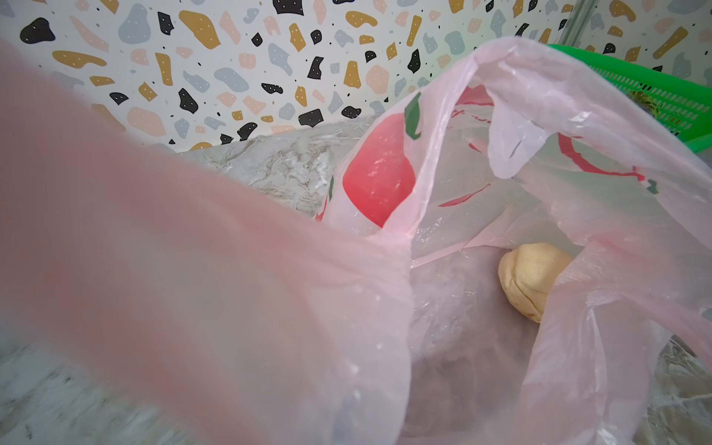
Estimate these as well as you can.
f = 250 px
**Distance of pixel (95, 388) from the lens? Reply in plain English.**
Measured from the camera, pixel (95, 388) is 25.5 centimetres away.

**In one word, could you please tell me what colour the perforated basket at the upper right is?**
Green

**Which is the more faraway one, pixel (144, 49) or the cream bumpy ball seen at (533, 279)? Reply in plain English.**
In terms of distance to the camera, between pixel (144, 49) and the cream bumpy ball seen at (533, 279) the larger belongs to pixel (144, 49).

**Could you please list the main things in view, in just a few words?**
Plastic bag, beige rounded object, green basket, speckled wall, marbled surface.

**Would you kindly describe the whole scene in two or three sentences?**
A thin, pinkish translucent plastic bag with red and green printing lies open on a grey marbled surface, with a beige rounded object inside it. Behind it is a white wall patterned with black, mustard, grey and pink patches. Part of a bright green perforated basket shows at the upper right.

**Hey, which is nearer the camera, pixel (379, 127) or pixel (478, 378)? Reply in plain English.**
Checking pixel (379, 127) against pixel (478, 378), the one with less depth is pixel (379, 127).

